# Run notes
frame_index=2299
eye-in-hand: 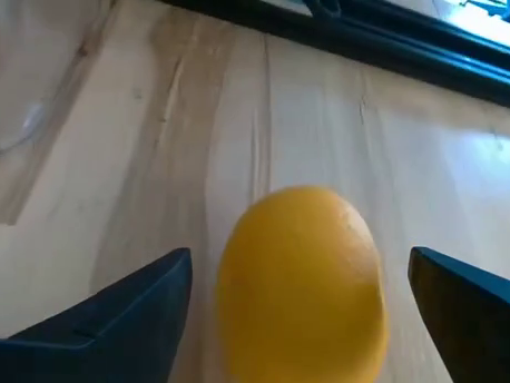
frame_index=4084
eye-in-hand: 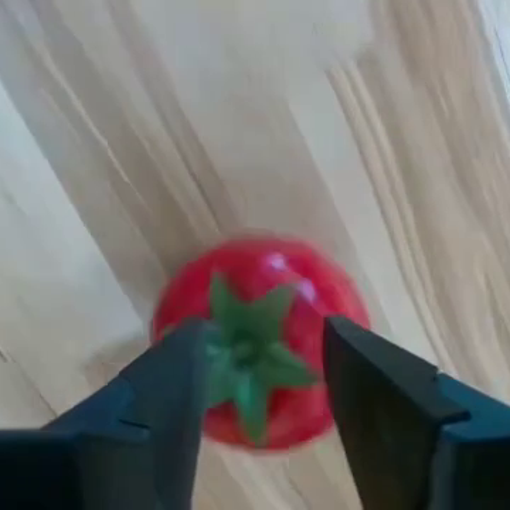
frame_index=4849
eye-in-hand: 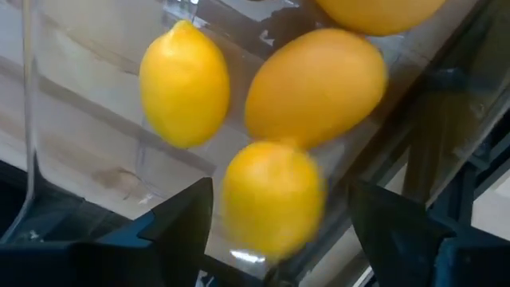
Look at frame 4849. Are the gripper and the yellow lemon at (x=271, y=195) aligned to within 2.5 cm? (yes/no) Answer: Yes.
